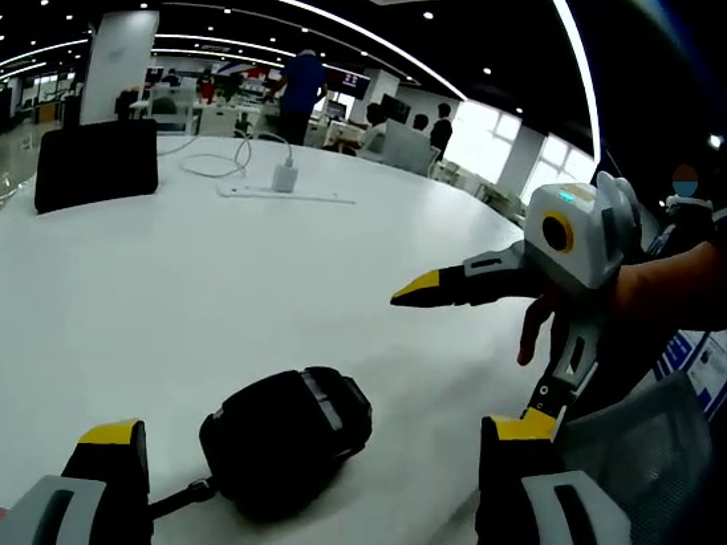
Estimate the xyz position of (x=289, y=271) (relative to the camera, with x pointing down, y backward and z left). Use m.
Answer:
(-0.002, -0.320, 0.085)

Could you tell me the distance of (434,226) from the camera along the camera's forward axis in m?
0.722

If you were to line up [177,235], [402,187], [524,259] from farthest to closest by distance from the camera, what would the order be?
1. [402,187]
2. [177,235]
3. [524,259]

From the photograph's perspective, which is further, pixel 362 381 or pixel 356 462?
pixel 362 381

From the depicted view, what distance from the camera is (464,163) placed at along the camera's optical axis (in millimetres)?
5665

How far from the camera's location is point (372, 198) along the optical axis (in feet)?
2.337

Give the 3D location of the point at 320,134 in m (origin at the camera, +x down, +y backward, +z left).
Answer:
(-1.814, -3.362, 0.518)

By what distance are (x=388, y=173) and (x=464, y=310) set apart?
913 mm

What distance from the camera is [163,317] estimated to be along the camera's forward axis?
19.4cm

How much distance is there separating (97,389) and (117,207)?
305 mm

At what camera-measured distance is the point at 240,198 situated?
44.1cm

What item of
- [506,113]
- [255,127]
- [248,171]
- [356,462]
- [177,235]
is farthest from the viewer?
[506,113]

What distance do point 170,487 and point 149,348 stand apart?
110 mm

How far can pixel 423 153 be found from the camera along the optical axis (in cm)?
176.3

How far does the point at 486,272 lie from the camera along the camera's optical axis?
220 millimetres

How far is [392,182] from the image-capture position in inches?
40.05

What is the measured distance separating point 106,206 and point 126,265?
0.172 metres

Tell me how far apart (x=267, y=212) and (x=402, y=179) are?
0.885 m

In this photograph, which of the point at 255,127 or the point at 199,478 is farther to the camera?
the point at 255,127

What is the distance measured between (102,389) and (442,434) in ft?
0.883

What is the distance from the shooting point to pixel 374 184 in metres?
0.869

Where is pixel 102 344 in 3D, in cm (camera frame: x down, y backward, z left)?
(5.4, -14.3, 19.9)

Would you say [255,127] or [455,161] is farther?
[455,161]
